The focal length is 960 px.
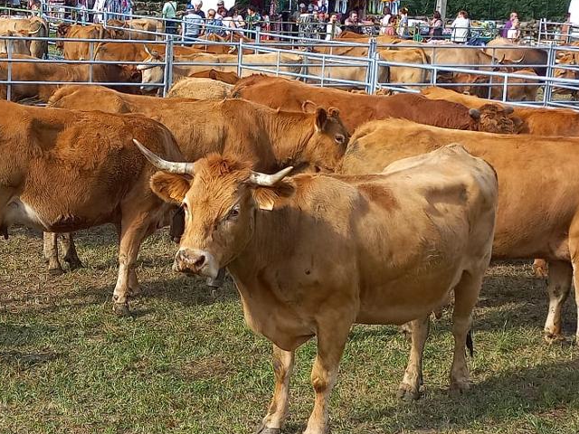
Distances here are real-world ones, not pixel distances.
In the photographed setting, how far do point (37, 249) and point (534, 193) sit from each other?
4.22 m

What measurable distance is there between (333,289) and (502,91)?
11627mm

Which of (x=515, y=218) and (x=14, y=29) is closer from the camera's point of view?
(x=515, y=218)

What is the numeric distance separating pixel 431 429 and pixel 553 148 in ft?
8.05

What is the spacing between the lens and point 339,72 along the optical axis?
1517cm

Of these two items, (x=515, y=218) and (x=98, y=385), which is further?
(x=515, y=218)

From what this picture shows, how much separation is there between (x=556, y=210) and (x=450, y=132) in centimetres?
104

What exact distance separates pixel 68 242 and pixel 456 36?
59.4 feet

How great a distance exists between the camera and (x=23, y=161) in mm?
6438

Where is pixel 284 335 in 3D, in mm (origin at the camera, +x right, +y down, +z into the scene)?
(-28, 584, 4767)

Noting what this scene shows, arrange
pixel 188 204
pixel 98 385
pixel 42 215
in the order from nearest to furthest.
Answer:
pixel 188 204
pixel 98 385
pixel 42 215

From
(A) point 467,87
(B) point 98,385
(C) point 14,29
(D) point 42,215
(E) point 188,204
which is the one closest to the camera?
(E) point 188,204

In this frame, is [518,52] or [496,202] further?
[518,52]

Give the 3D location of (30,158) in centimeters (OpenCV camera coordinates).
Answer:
(-178, -40, 645)

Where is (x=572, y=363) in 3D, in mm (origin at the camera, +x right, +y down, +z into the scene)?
(1779, 929, 6375)

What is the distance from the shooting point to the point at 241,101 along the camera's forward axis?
8.44 m

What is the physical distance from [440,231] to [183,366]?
1800 millimetres

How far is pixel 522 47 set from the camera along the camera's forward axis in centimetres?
1509

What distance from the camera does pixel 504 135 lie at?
274 inches

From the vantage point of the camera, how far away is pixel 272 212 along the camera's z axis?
4.60 meters

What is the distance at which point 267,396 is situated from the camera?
5.43 m

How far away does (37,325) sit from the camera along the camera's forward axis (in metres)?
6.31

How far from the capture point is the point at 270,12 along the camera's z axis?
35.2 meters
